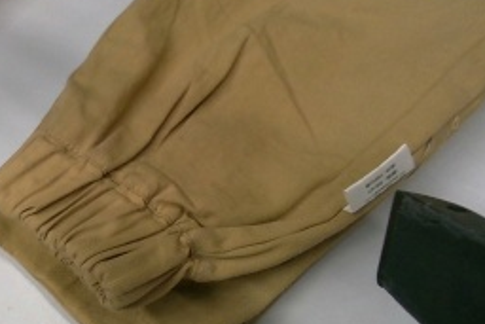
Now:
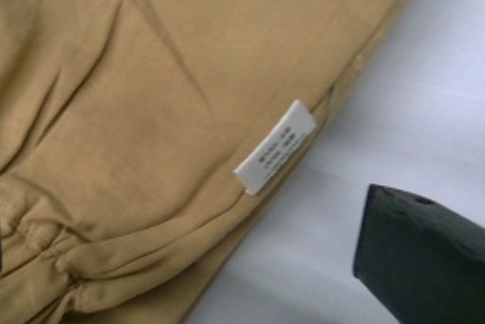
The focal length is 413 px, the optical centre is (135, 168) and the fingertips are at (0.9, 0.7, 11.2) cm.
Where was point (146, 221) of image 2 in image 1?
[254, 219]
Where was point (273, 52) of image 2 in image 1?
[379, 102]
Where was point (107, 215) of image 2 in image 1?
[223, 208]
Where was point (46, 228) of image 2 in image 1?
[172, 209]
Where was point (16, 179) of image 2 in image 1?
[147, 166]
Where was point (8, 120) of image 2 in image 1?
[137, 118]
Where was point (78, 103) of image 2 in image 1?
[200, 114]
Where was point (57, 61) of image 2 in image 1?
[188, 77]
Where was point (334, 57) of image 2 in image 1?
[435, 115]
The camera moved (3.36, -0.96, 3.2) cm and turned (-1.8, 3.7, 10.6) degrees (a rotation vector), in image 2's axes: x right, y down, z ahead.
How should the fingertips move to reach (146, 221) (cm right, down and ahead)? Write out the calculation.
Match in image 1: (254, 219)
Lens distortion: small
With the camera's turn undone = (254, 219) rotated by (1.8, -3.7, -10.6) degrees = (231, 185)
Disparity in x = 231 - 146 = 85 px
Pixels from centre = 231 - 135 = 96 px
Depth = (focal length * move right - pixels from centre * move ahead) / disparity = (413 * 3.36 - 96 * 3.2) / 85 = (1387.68 - 307.2) / 85 = 1080.48 / 85 = 12.7 cm
Right of the camera = (x - centre x) * depth / focal length = (146 - 135) * 12.7 / 413 = 0.3 cm
Down from the camera = (y - centre y) * depth / focal length = (221 - 168) * 12.7 / 413 = 1.6 cm
From the fingertips = (right, down, depth) - fingertips = (0.3, 1.6, 12.7) - (0.9, 0.7, 11.2) = (-0.6, 0.9, 1.5) cm
Between the fingers? maybe
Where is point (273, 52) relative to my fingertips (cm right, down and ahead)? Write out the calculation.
Match in image 1: (379, 102)
Lens distortion: small
With the camera's turn undone = (379, 102) rotated by (1.8, -3.7, -10.6) degrees = (329, 51)
Disparity in x = 329 - 273 = 56 px
Pixels from centre = 329 - 135 = 194 px
Depth = (focal length * move right - pixels from centre * move ahead) / disparity = (413 * 3.36 - 194 * 3.2) / 56 = (1387.68 - 620.8) / 56 = 766.88 / 56 = 13.7 cm
Right of the camera = (x - centre x) * depth / focal length = (273 - 135) * 13.7 / 413 = 4.6 cm
Down from the camera = (y - centre y) * depth / focal length = (52 - 168) * 13.7 / 413 = -3.8 cm
From the fingertips = (right, down, depth) - fingertips = (4.6, -3.8, 13.7) - (0.9, 0.7, 11.2) = (3.7, -4.5, 2.5) cm
Between the fingers? no
